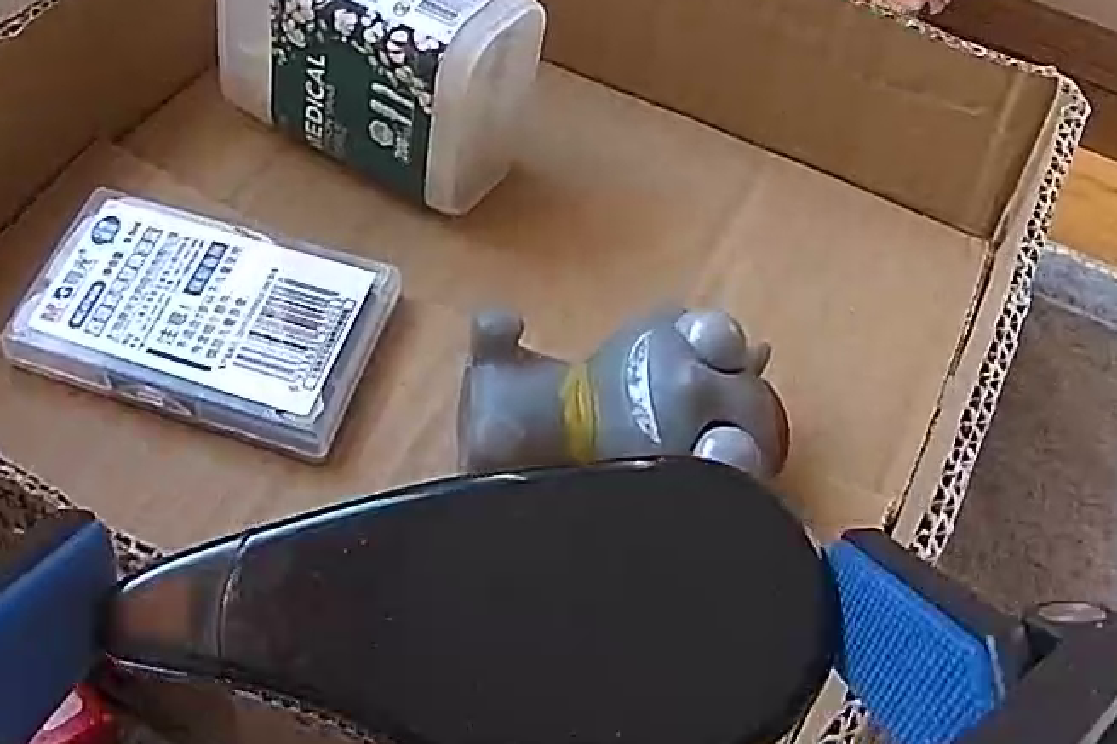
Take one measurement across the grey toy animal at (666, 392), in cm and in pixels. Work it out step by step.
Real size ≈ 6.7 cm
Edges: (462, 388), (777, 395)
Size in the image = √((777 - 462)² + (395 - 388)²) = 315 px
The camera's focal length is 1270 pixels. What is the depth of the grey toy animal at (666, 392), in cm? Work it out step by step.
Depth = focal length · real size / size in the image = 1270 · 6.7 / 315 = 27.0 cm
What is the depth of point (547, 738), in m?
0.117
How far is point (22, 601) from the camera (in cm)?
10.8
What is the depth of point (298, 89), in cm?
34.8
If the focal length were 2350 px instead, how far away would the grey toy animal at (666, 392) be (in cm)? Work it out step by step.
Depth = focal length · real size / size in the image = 2350 · 6.7 / 315 = 50.0 cm
